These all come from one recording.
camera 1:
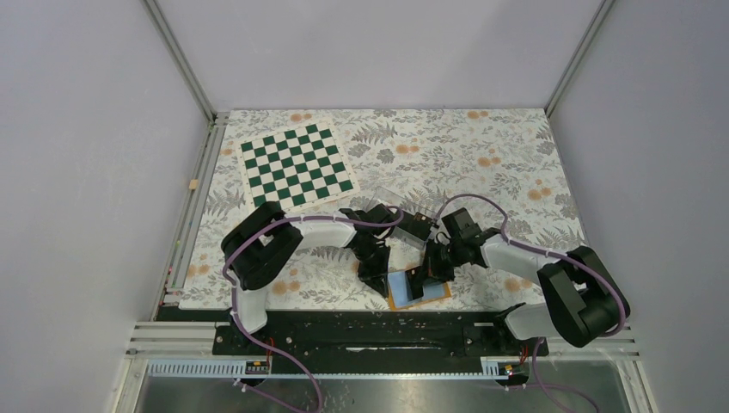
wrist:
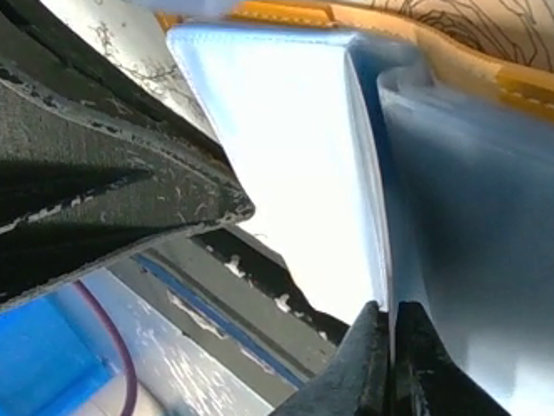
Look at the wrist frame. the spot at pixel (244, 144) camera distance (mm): 176
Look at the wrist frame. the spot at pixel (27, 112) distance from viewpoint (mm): 159
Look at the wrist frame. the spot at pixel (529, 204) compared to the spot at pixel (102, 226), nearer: spot at pixel (529, 204)
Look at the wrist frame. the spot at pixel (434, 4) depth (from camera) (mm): 113
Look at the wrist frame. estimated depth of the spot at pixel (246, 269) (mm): 278
